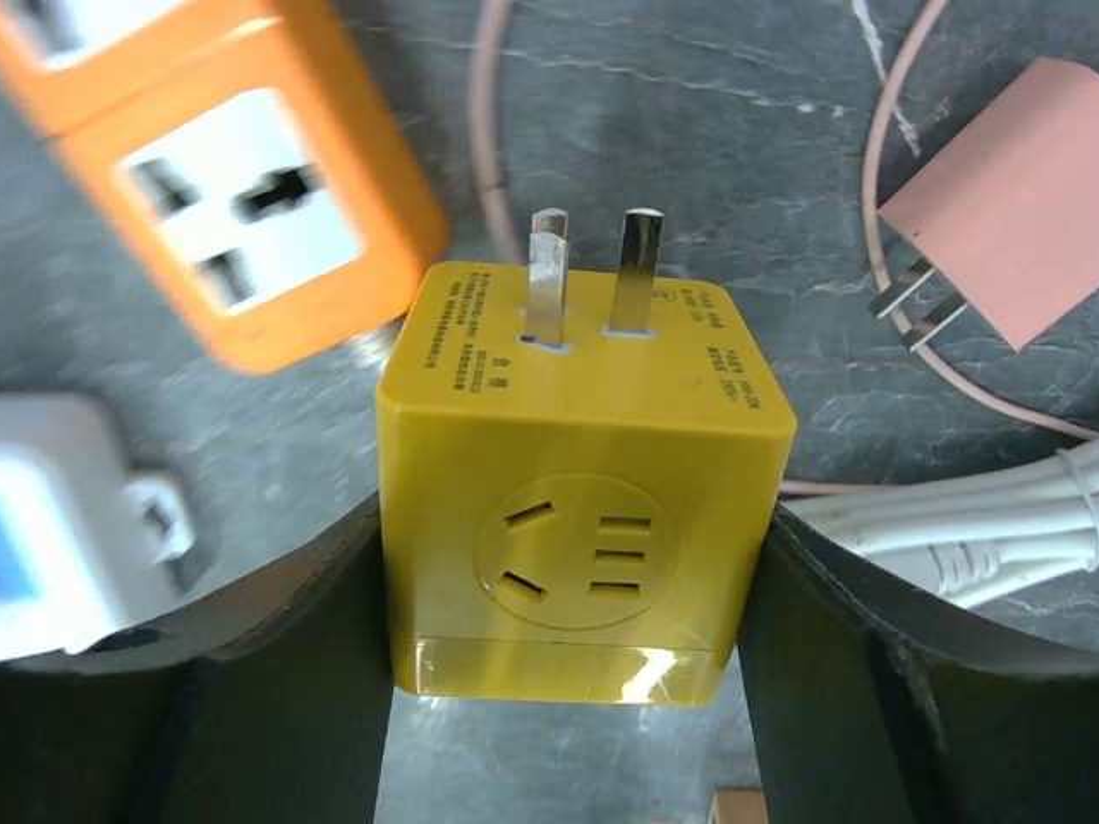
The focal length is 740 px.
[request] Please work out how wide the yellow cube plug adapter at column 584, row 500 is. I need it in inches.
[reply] 2.3 inches
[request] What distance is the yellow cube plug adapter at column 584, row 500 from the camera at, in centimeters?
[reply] 10.7 centimeters
